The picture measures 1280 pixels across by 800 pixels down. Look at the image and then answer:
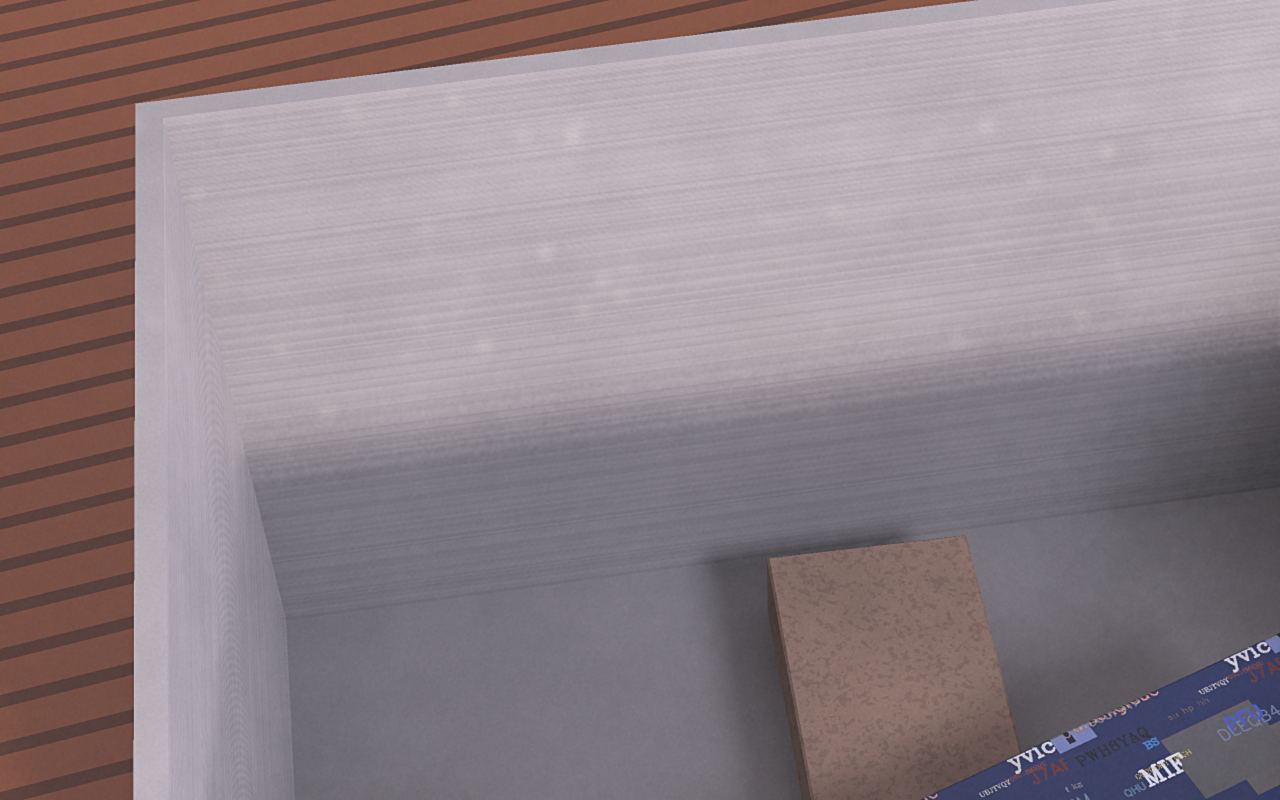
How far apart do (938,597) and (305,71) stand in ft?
1.248

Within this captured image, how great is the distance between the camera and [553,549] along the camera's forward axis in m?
0.824

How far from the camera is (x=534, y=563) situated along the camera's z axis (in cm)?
82.8

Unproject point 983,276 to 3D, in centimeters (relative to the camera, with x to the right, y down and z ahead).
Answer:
(10.2, -3.7, 75.8)

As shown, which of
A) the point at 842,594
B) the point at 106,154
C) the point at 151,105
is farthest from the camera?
the point at 106,154

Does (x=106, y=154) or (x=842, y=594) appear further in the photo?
(x=106, y=154)

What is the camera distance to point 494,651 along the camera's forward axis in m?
0.820

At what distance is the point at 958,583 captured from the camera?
2.604ft

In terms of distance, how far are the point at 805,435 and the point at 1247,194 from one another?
0.506ft

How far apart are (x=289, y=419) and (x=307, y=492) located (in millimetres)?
34

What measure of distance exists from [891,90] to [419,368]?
164 mm

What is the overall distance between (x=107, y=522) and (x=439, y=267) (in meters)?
0.206

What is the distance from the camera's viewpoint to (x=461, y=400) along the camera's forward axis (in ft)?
2.517

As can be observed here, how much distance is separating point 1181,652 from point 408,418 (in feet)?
0.838

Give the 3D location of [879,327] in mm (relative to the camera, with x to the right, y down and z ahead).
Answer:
(72, -22, 768)

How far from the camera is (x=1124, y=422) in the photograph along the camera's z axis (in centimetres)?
81.6

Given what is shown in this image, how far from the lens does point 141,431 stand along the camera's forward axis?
0.597 metres

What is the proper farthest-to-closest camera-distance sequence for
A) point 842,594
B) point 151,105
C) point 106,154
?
point 106,154
point 842,594
point 151,105

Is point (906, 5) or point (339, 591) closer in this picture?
point (339, 591)

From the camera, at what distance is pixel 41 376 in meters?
0.917

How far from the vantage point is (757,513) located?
82.4cm

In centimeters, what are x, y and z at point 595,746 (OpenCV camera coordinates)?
(-1.4, 10.8, 79.3)

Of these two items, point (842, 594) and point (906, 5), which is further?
point (906, 5)
